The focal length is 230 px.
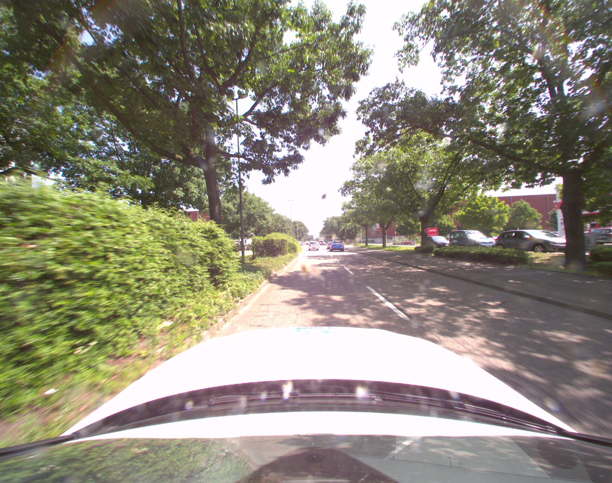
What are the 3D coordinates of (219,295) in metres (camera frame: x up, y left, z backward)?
(-1.18, 1.96, -4.96)

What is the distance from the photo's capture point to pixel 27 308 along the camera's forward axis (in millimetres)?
2020

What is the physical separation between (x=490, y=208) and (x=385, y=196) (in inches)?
676

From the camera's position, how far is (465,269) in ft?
32.0

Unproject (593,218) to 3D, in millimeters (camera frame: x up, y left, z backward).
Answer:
(1677, -21927, -17709)

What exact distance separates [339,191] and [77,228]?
22.6 metres

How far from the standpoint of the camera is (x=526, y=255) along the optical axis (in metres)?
10.7

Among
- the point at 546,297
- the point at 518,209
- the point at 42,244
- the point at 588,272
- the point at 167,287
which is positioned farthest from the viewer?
the point at 518,209

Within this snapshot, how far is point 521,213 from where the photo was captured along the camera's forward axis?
5514cm

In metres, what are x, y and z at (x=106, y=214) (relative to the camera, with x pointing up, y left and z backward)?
(0.30, 2.48, -2.79)

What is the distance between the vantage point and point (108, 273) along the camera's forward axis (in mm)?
2597

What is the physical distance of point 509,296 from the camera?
5919mm

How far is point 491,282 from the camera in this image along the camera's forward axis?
706 centimetres

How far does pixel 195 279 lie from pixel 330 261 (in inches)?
489

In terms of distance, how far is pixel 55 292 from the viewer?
2244 millimetres

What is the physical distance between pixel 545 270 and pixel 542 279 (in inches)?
71.1

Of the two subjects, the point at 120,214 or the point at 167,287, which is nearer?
the point at 120,214

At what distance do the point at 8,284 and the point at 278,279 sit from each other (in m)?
7.27

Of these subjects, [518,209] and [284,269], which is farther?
[518,209]

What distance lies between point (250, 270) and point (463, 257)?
39.9 ft

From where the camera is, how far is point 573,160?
8.47 meters

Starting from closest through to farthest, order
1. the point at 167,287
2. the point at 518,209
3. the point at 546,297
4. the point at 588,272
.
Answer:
1. the point at 167,287
2. the point at 546,297
3. the point at 588,272
4. the point at 518,209

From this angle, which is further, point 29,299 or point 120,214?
point 120,214
